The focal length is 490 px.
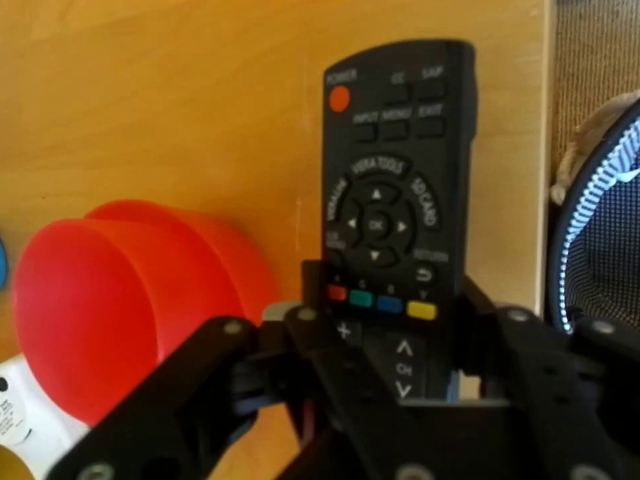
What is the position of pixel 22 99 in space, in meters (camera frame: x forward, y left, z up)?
(0.293, 0.185, 0.087)

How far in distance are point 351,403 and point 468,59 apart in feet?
0.296

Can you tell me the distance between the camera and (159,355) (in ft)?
0.510

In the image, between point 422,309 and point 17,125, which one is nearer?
point 422,309

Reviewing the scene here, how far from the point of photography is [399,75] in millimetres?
133

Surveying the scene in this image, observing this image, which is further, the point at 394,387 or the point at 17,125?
the point at 17,125

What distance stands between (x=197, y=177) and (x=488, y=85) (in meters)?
0.140

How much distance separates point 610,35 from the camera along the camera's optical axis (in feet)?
2.641

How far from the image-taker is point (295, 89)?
0.214 m

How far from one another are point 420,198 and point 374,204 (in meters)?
0.014

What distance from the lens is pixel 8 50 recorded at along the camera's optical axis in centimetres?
29.2

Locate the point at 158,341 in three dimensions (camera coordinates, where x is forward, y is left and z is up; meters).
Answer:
(0.157, 0.053, -0.033)

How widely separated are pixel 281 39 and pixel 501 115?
0.098m

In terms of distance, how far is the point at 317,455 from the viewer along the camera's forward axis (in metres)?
0.084

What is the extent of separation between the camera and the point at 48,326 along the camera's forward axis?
0.186m

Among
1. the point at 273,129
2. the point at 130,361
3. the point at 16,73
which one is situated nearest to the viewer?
the point at 130,361

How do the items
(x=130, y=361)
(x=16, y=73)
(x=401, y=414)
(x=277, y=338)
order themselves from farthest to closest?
(x=16, y=73)
(x=130, y=361)
(x=277, y=338)
(x=401, y=414)

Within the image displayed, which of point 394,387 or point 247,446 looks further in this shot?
point 247,446

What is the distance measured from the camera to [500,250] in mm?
190

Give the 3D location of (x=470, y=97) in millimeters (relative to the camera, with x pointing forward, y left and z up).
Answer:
(129, -38, 37)

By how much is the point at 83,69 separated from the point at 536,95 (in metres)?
0.232

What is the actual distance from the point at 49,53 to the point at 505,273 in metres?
0.272

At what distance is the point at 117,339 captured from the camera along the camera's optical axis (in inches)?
6.88
